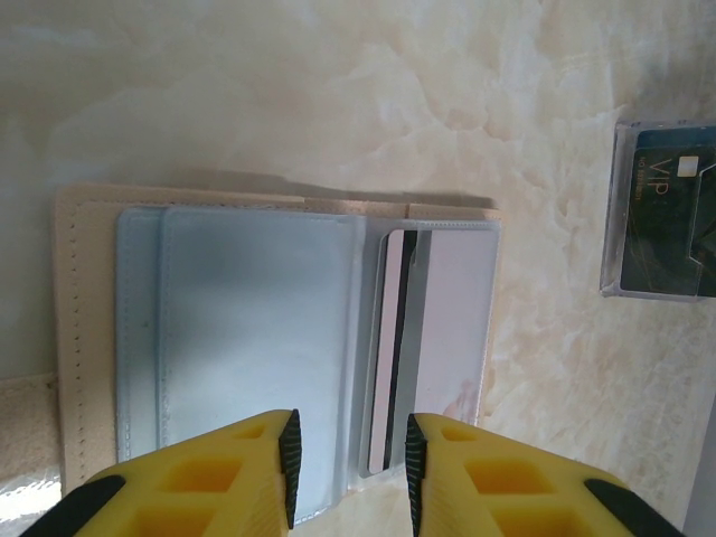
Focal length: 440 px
<question>how far up or down should you move the gripper, in its own frame, to line up on the holder at pixel column 95, row 370?</question>
<answer>up 7 millimeters</answer>
<question>Relative to the gripper, how far over to the left or right is the holder at pixel column 95, row 370?
Options: right 60 millimeters | left 60 millimeters</question>
<answer>left 60 millimeters</answer>
<question>What forward distance along the approach axis separates the fingertips from the holder at pixel column 95, row 370?</question>
<answer>11 millimeters</answer>
